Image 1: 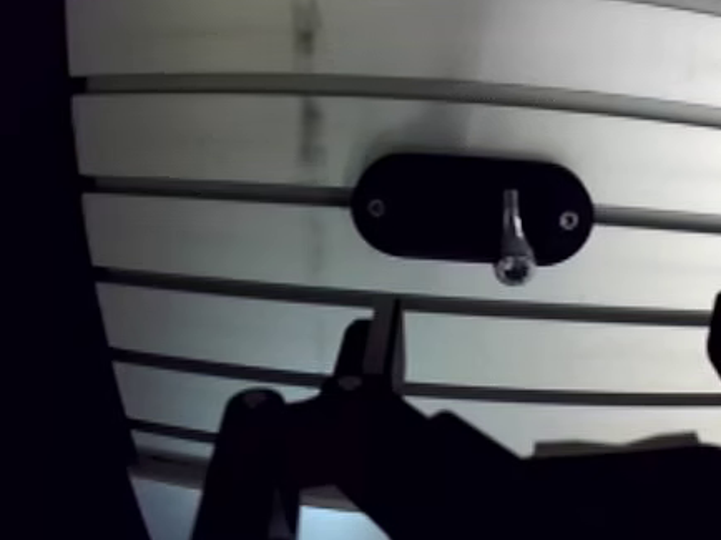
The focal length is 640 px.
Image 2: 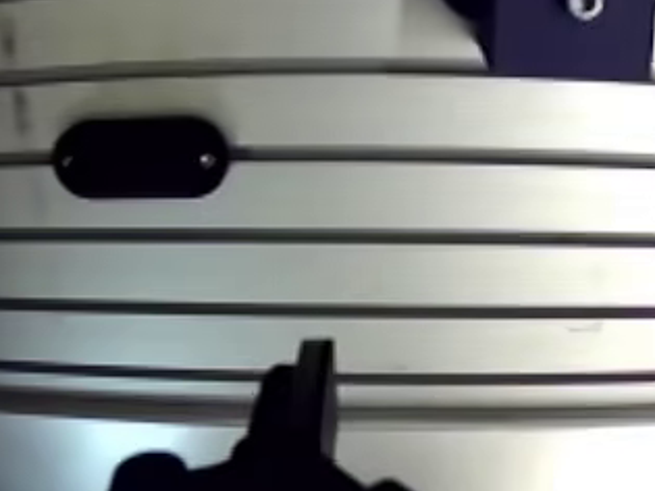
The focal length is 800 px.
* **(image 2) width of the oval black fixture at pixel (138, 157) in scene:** 1.8 inches.
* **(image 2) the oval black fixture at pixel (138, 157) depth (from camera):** 16.5 inches.
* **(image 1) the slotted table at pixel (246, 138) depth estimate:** 10.7 inches.
